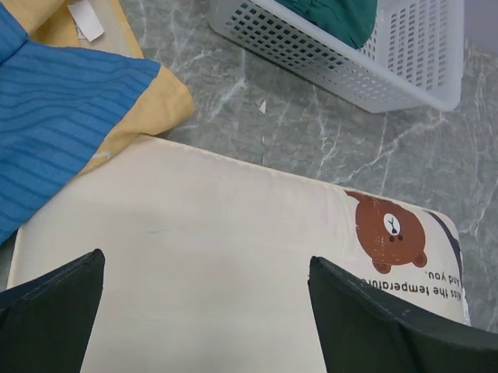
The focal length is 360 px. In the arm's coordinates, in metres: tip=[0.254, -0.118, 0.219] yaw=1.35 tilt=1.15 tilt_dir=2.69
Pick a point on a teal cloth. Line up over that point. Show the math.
Teal cloth: pixel (346, 18)
Going straight down, the gripper lands at: (135, 276)
Gap right in the picture ~ 0.191 m
Gap up in the picture ~ 0.266 m
Picture right, in the arm's axes = (cos(yaw), sin(yaw)) = (cos(1.35), sin(1.35)) = (0.219, 0.976)
Picture up, in the arm's axes = (-sin(yaw), cos(yaw)) = (-0.976, 0.219)
Move = gap right * picture right + gap up * picture up = 0.191 * (0.219, 0.976) + 0.266 * (-0.976, 0.219) = (-0.218, 0.245) m
New position = tip + move = (0.254, -0.118) + (-0.218, 0.245) = (0.036, 0.127) m
Length of the move = sqrt((-0.218)**2 + 0.245**2) = 0.328 m
Lined up before the move (within 0.02 m)? 0.328 >= 0.02, so no
